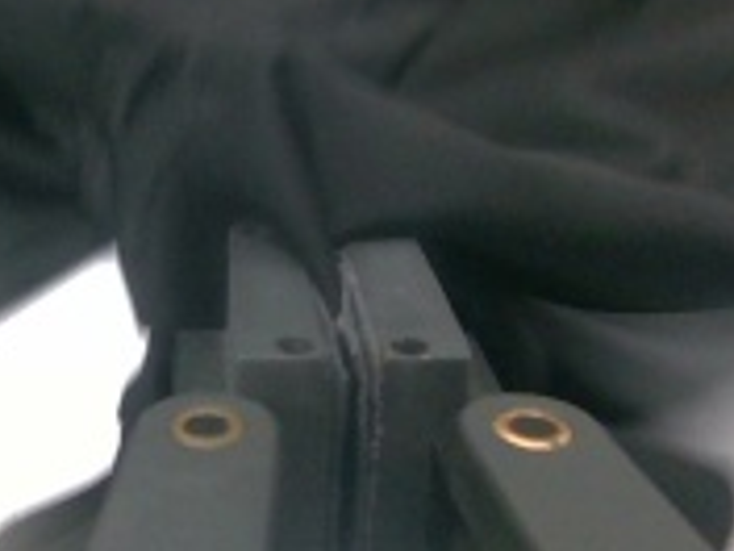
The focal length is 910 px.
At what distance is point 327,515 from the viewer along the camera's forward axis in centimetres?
8.5

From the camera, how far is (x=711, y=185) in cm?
18.8

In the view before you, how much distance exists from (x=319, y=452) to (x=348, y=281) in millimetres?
21

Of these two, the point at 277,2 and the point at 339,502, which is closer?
the point at 339,502

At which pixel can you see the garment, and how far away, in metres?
(602, 39), 0.218 metres

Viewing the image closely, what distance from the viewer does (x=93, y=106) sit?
0.200m

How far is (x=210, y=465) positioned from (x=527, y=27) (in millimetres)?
179

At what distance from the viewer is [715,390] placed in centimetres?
17.7

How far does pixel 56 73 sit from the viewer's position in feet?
0.659

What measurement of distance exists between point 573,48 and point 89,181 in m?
0.116

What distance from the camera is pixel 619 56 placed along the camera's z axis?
0.698ft

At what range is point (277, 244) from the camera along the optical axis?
112 millimetres

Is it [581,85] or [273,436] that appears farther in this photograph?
[581,85]

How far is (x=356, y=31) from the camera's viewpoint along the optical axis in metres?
0.223

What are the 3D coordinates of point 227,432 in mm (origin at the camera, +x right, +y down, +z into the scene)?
(-11, 12, 70)

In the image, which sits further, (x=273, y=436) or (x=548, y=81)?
(x=548, y=81)

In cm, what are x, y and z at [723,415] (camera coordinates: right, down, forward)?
(6.3, 2.5, 17.5)

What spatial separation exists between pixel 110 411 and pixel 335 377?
0.113m
